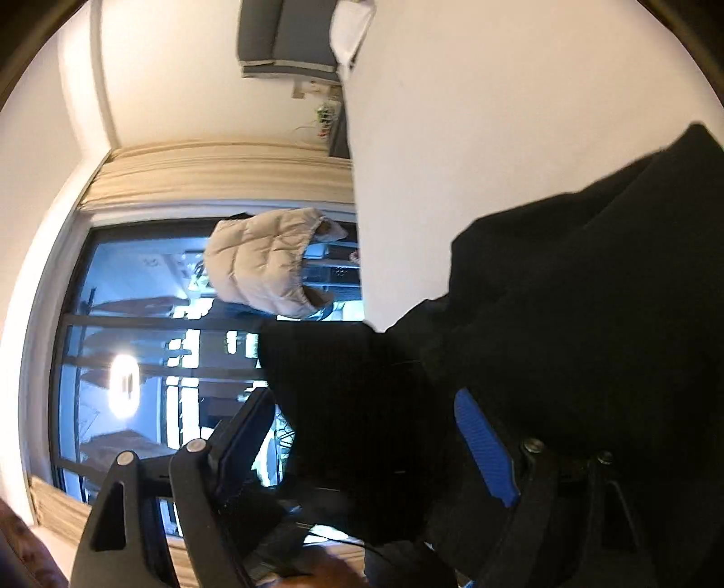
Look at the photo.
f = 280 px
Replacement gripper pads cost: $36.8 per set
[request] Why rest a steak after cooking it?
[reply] Resting lets the juices settle so less runs out when you cut it.
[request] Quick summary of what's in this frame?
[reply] A sideways indoor view of a gripper over dark fabric on a pale surface, with a big window and a hanging puffy garment in the background.
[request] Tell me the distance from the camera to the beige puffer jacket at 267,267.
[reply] 1.160m
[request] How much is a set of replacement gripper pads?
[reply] A set costs $36.8.
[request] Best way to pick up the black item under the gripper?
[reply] Pinch a raised fold, lift slowly
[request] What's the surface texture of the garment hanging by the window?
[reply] Quilted, puffy sections
